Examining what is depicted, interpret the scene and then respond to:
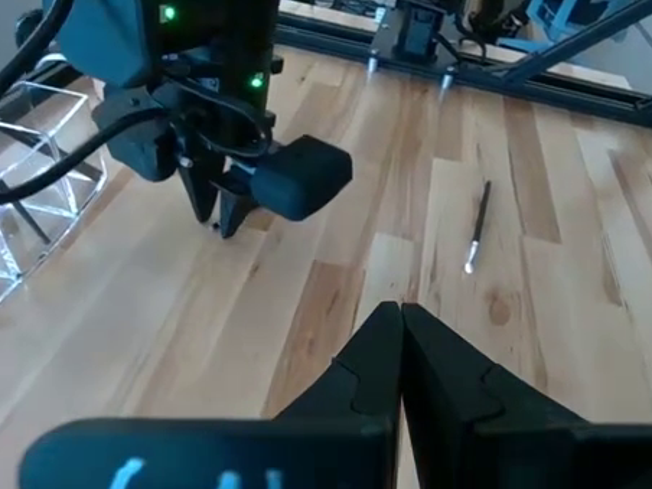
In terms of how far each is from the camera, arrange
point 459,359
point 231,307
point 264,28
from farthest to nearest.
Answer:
point 231,307 > point 264,28 > point 459,359

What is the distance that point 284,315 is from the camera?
34.2 cm

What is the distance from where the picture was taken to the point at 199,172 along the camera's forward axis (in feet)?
1.185

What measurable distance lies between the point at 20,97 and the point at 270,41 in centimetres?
33.0

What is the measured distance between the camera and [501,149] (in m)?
0.543

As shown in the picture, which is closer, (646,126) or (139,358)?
(139,358)

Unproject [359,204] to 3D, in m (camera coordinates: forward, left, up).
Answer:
(0.441, -0.033, 0.038)

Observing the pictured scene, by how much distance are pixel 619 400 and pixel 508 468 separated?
0.337m

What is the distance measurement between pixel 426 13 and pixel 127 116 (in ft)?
1.580

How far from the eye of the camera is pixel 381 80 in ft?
2.088

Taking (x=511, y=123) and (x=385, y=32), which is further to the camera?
(x=385, y=32)

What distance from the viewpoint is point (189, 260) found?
1.220ft

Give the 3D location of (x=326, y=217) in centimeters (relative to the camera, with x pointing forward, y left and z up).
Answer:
(42.3, -0.1, 2.5)

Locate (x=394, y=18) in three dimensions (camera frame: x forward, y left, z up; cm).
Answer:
(73.6, -11.0, 36.0)

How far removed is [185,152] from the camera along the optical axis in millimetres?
289

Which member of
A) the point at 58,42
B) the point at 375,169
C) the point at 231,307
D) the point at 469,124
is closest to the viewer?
the point at 58,42

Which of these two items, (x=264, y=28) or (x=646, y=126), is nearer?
(x=264, y=28)

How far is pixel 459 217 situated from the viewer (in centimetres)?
44.2

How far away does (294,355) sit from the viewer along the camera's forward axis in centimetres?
31.9

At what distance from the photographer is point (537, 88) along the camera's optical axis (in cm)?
64.2

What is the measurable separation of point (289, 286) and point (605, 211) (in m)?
0.352

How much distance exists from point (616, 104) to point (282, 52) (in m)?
0.485

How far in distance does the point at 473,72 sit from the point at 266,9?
0.455m
